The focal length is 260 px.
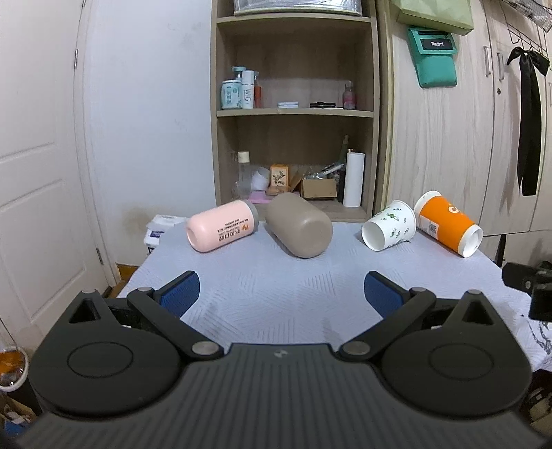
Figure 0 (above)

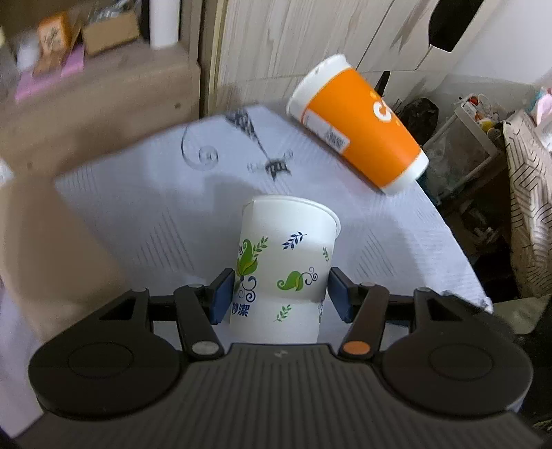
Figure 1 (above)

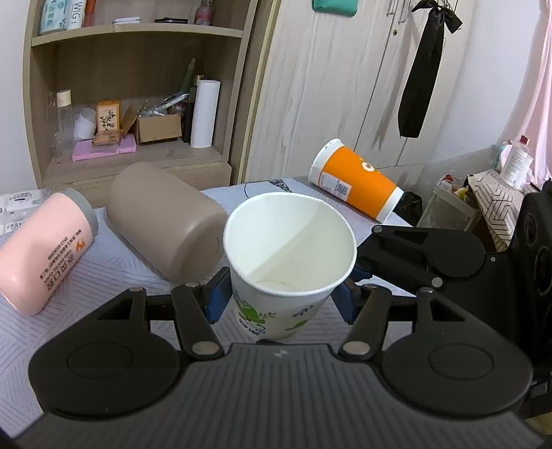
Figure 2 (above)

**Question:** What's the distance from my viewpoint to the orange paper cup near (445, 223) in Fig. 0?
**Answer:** 38.5 centimetres

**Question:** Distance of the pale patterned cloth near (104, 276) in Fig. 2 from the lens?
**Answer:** 18.5 centimetres

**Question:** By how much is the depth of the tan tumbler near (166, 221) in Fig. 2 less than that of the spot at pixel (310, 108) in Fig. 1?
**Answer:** 4.0 centimetres

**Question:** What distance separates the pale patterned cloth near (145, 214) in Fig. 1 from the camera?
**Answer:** 18.1 centimetres

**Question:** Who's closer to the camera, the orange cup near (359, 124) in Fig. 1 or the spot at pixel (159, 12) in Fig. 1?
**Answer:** the orange cup near (359, 124) in Fig. 1

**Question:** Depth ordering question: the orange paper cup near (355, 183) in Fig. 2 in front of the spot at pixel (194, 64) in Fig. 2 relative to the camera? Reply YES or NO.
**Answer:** YES

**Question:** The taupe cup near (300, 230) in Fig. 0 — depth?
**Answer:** 35.1 centimetres

